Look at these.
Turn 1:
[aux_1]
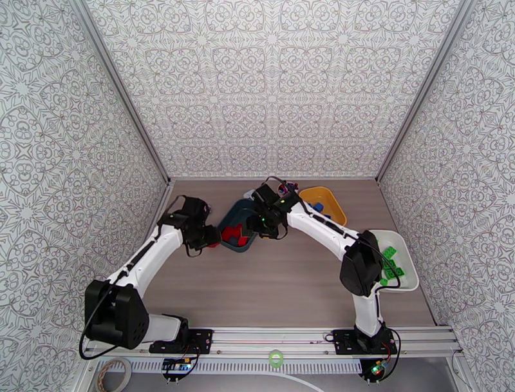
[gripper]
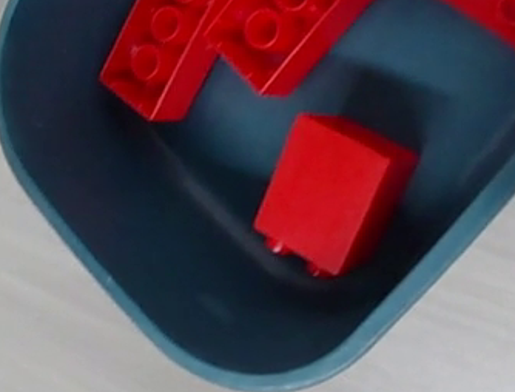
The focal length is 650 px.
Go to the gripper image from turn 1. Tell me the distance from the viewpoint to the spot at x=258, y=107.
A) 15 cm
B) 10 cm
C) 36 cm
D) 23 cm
D) 23 cm
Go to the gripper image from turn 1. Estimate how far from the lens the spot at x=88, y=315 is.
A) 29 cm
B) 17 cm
A) 29 cm
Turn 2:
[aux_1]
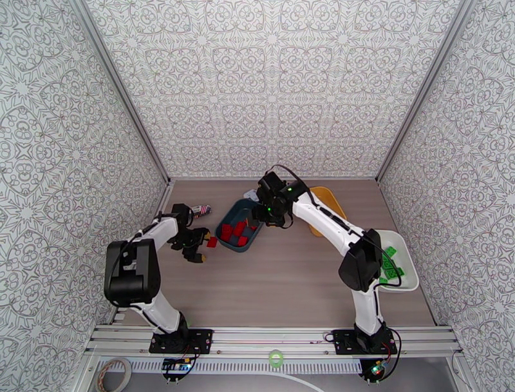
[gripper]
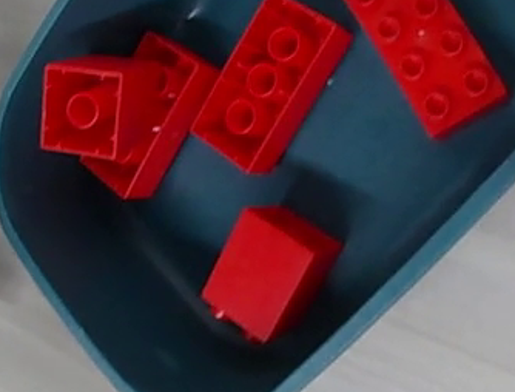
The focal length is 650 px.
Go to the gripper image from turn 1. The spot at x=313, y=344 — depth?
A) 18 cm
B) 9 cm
A) 18 cm
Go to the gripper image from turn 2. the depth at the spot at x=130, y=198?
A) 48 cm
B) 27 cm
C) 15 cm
B) 27 cm
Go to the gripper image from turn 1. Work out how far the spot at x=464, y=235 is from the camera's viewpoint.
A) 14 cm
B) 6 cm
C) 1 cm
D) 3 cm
A) 14 cm
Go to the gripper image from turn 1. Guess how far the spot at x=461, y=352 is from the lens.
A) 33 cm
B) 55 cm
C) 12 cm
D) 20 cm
D) 20 cm
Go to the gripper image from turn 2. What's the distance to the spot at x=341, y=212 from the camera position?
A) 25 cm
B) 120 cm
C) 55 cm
A) 25 cm
